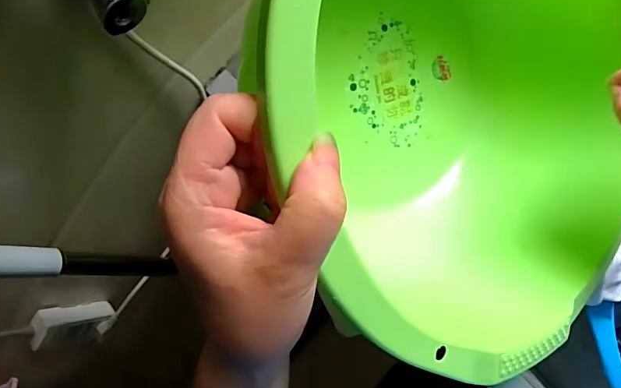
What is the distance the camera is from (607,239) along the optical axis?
1.131ft

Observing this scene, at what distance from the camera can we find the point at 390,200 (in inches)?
17.19

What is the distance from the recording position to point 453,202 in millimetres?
419

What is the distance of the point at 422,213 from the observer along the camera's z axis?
42.5cm
